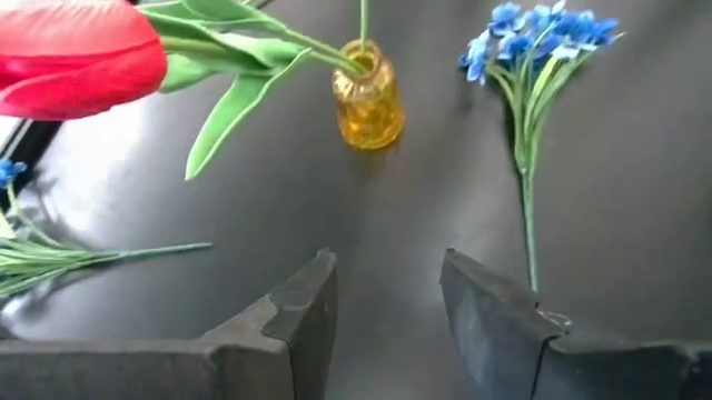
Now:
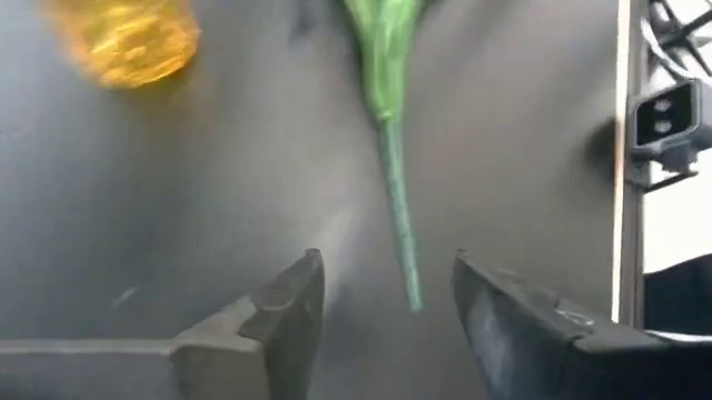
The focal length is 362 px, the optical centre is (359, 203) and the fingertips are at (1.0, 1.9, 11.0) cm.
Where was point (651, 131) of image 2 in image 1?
out of view
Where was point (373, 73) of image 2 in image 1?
[518, 141]
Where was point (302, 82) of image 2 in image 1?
[465, 145]
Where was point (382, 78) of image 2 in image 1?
[524, 145]
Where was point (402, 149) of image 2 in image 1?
[532, 197]
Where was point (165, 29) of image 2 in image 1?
[383, 118]
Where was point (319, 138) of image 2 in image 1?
[476, 183]
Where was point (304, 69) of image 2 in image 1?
[467, 136]
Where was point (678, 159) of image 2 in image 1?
out of view
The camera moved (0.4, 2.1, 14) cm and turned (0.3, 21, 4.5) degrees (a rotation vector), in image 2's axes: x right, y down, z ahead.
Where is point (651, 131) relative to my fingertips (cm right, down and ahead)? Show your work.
Same point in image 1: out of view, so can't triangulate
Depth by eye ~ 26.4 cm
Right of the camera ~ 21.7 cm
Down from the camera ~ -5.3 cm
From the fingertips = (right, down, depth) - fingertips = (21.7, -5.3, 26.4) - (1.0, 1.9, 11.0) = (20.7, -7.2, 15.4) cm
Is that point where the fingertips would close? no
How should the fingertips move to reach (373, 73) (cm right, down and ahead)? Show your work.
Same point in image 1: (518, 141)
Lens distortion: small
With the camera's turn undone = (518, 141) rotated by (-0.3, -21, -4.5) degrees = (372, 142)
Disparity in y = 142 - 73 = 69 px
Pixels from centre = 142 - 203 = -61 px
Depth = (focal length * move down - pixels from centre * move ahead) / disparity = (362 * 2.1 - (-61) * 14) / 69 = (760.2 - (-854)) / 69 = 1614.2 / 69 = 23.4 cm
Right of the camera = (x - centre x) * depth / focal length = (373 - 359) * 23.4 / 362 = 0.9 cm
Down from the camera = (y - centre y) * depth / focal length = (73 - 203) * 23.4 / 362 = -8.4 cm
From the fingertips = (right, down, depth) - fingertips = (0.9, -8.4, 23.4) - (1.0, 1.9, 11.0) = (-0.1, -10.3, 12.4) cm
Is that point where the fingertips would close? no
